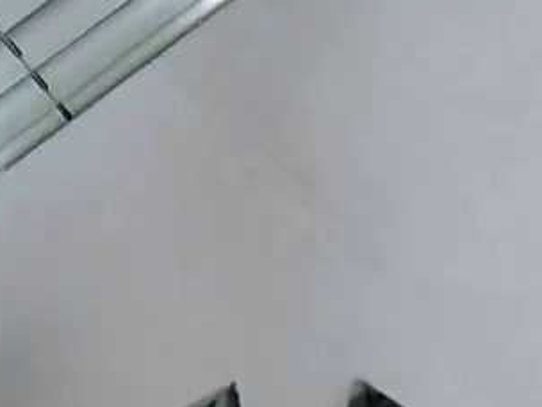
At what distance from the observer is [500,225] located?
0.913 feet

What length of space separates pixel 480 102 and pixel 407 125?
0.03 m

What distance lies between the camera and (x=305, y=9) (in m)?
0.34

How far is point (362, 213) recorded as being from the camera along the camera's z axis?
11.45 inches

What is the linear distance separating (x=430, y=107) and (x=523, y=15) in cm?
5.2

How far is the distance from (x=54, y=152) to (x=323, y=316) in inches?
5.27

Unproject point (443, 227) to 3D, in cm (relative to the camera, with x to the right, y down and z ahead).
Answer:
(6.1, 0.8, 28.2)

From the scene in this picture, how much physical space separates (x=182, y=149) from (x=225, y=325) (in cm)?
7.7

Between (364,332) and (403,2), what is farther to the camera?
(403,2)

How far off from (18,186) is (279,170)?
106mm

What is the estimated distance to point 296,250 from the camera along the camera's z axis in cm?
28.9

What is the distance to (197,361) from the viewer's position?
276mm

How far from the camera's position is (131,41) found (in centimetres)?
37.4

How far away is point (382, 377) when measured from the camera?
26.1cm

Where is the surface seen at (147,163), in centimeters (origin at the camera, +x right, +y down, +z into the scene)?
(-4.8, -1.6, 31.9)

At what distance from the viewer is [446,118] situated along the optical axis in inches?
11.90

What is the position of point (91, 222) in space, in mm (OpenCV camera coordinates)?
(-69, 7, 311)

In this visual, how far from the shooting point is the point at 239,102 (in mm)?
323

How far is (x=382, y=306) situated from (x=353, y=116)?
0.08 metres
